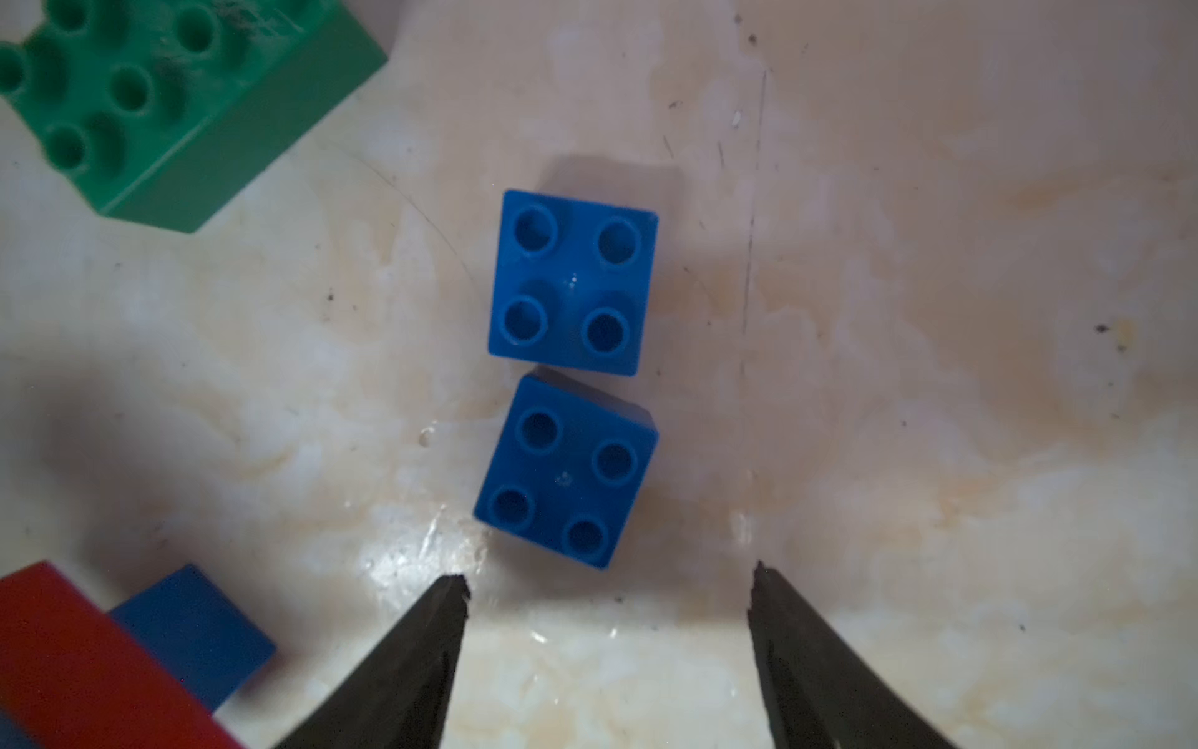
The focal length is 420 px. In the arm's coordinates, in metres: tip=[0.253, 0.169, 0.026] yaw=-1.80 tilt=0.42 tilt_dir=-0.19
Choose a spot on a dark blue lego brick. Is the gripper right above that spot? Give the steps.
Dark blue lego brick: pixel (576, 251)
Spot straight below the gripper: (605, 568)
Gap right in the image ≈ -0.007 m
Gap up in the image ≈ 0.073 m
Image right, in the arm's axes = (cos(yaw), sin(yaw)) = (cos(-1.80), sin(-1.80)) = (-0.227, -0.974)
Image up, in the arm's axes = (-sin(yaw), cos(yaw)) = (0.974, -0.227)
Move = gap right × image right + gap up × image up = -0.007 × (-0.227, -0.974) + 0.073 × (0.974, -0.227) = (0.073, -0.010) m
New position = tip + move = (0.253, 0.169) + (0.073, -0.010) = (0.326, 0.159) m
Distance to move = √(0.073² + (-0.010)²) = 0.074 m
Lined up (within 0.02 m)? 0.074 ≥ 0.02, so no
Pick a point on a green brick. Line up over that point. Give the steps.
Green brick: pixel (164, 95)
Spot straight below the gripper: (605, 568)
Gap right in the image ≈ -0.087 m
Gap up in the image ≈ 0.100 m
Image right, in the arm's axes = (cos(yaw), sin(yaw)) = (cos(-1.80), sin(-1.80)) = (-0.227, -0.974)
Image up, in the arm's axes = (-sin(yaw), cos(yaw)) = (0.974, -0.227)
Move = gap right × image right + gap up × image up = -0.087 × (-0.227, -0.974) + 0.100 × (0.974, -0.227) = (0.117, 0.062) m
New position = tip + move = (0.253, 0.169) + (0.117, 0.062) = (0.370, 0.231) m
Distance to move = √(0.117² + 0.062²) = 0.132 m
Lined up before the move (within 0.02 m)? 0.132 ≥ 0.02, so no
